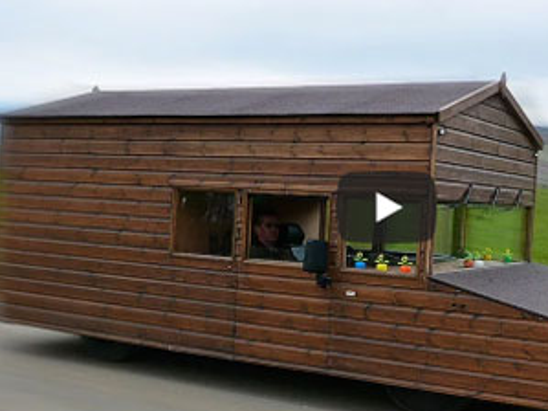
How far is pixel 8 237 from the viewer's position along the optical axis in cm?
1043

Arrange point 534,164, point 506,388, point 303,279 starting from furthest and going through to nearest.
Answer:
1. point 534,164
2. point 303,279
3. point 506,388

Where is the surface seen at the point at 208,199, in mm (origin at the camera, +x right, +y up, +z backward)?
(-719, 71, -9087)

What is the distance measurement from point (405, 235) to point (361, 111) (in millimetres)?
1332

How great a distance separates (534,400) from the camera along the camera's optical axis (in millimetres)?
6486

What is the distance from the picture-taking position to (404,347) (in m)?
7.28

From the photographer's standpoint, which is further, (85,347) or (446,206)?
(85,347)

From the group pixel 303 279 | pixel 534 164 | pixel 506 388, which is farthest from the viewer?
pixel 534 164

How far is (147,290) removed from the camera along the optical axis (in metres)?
9.11

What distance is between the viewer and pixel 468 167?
7834mm

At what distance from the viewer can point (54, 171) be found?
10007mm

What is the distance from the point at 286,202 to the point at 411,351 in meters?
2.91

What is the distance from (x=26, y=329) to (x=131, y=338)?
10.9ft

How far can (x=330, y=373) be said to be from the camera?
7.74 m

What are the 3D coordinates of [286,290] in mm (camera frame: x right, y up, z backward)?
(135, -858, -8077)

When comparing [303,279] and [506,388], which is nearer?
[506,388]

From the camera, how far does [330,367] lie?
771 centimetres

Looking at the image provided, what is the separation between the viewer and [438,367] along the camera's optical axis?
7.06 m

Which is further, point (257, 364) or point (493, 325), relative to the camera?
point (257, 364)

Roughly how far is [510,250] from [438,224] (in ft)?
7.28

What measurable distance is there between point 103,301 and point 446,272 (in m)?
4.07

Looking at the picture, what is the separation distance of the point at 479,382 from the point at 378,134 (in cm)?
246

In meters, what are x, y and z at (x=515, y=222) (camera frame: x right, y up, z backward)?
(3.17, -0.23, -10.17)
